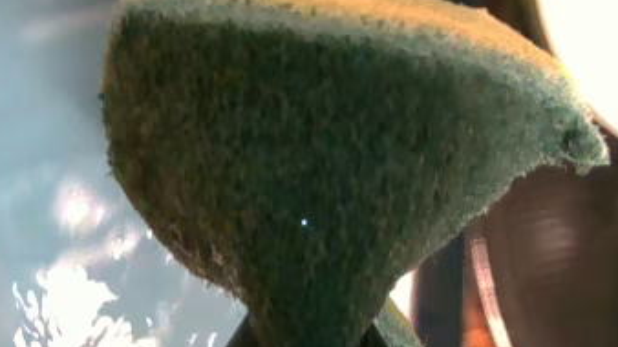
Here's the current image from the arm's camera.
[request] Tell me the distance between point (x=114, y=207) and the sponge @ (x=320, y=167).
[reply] 5.9 inches
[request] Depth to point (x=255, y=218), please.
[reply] 3.0 inches
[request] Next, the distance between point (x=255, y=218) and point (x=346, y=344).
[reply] 0.8 inches
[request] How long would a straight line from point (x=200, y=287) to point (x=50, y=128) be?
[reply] 3.0 inches
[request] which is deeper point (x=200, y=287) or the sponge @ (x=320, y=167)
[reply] point (x=200, y=287)
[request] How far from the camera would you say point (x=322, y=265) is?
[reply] 3.0 inches
